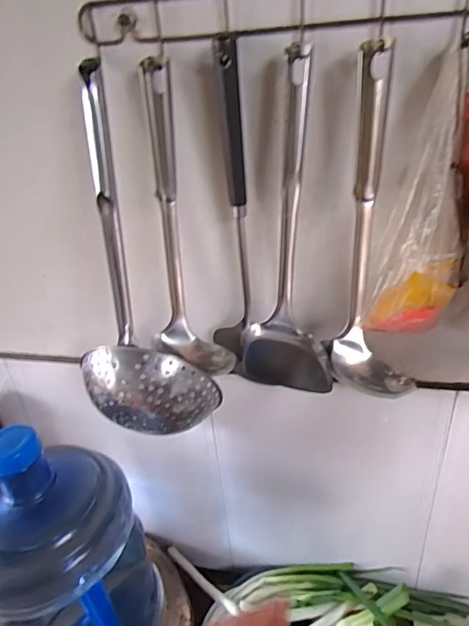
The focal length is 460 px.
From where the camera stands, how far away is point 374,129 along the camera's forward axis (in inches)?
15.09

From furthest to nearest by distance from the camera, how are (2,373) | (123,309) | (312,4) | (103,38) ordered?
(2,373)
(123,309)
(103,38)
(312,4)

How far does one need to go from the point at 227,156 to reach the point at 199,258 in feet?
0.40

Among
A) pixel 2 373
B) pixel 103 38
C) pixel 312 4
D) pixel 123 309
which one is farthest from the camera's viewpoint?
pixel 2 373

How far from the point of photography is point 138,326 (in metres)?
0.56

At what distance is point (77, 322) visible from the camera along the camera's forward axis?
0.61 m

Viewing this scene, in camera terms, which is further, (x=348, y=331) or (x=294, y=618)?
(x=294, y=618)

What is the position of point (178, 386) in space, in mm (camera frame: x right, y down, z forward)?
(-62, 80, 507)

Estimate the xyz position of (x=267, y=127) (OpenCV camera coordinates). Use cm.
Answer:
(3.1, -17.4, 43.3)

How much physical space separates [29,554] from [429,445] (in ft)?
1.55

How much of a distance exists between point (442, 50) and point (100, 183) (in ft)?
1.03

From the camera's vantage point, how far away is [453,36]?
36.4 centimetres

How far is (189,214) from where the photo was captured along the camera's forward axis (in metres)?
0.49

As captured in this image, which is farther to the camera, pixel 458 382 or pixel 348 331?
pixel 458 382

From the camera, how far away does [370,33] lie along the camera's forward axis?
1.232 feet

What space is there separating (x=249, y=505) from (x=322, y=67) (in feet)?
1.96

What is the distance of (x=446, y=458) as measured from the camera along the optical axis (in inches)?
22.55

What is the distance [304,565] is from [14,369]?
534mm

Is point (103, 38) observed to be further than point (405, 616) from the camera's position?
No

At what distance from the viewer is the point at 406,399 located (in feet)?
1.77

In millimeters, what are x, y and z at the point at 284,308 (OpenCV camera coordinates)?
(52, -5, 472)

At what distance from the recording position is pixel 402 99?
399 mm

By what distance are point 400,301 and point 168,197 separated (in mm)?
241
